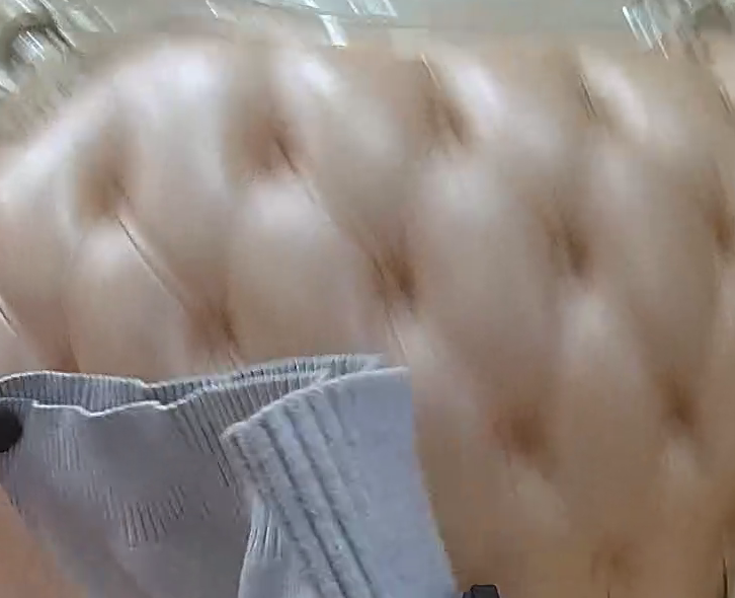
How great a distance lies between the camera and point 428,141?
0.416 m

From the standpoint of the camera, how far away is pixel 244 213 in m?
0.410

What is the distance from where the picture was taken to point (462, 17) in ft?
1.849

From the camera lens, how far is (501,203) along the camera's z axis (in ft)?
1.331

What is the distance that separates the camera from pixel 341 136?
419 millimetres

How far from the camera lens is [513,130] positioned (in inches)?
16.29

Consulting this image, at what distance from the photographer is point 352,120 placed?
422 mm

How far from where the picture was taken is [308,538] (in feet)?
0.274
